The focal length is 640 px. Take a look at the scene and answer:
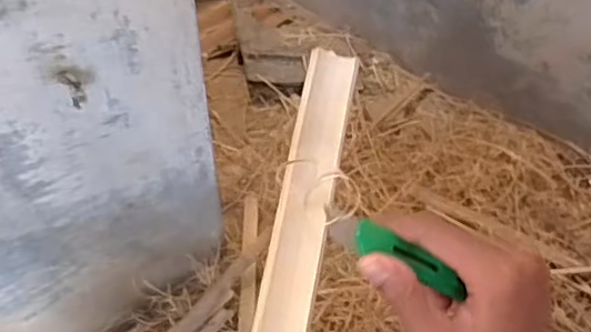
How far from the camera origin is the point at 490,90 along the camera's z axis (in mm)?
1422

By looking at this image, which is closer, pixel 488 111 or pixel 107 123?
pixel 107 123

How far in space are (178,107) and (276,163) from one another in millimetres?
447

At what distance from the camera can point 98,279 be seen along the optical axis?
0.979 meters

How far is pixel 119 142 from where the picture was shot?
2.811 feet

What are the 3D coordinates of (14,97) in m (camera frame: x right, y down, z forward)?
(-0.306, -0.075, 0.705)

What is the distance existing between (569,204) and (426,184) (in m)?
0.267

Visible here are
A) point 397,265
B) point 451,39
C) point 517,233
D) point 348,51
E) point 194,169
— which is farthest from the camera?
point 348,51

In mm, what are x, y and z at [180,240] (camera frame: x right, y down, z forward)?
(-190, 123, 1058)

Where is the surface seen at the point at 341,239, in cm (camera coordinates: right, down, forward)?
(2.5, 4.0, 34.5)

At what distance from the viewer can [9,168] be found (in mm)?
752

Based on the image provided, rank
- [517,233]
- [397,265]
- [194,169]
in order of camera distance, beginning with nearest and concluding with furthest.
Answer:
[397,265], [194,169], [517,233]

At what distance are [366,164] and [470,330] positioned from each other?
0.984 m

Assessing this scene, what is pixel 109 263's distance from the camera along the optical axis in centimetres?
97.8

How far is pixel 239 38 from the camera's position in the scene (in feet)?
5.179

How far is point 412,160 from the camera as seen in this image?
130.4 centimetres

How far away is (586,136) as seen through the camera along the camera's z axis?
49.67 inches

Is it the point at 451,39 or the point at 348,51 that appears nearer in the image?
the point at 451,39

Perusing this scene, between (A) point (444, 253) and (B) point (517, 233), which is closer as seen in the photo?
(A) point (444, 253)

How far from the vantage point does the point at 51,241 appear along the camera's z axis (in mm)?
863

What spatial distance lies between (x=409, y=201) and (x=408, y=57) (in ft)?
1.564

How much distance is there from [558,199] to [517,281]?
0.932 meters

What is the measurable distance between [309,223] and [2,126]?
0.500m
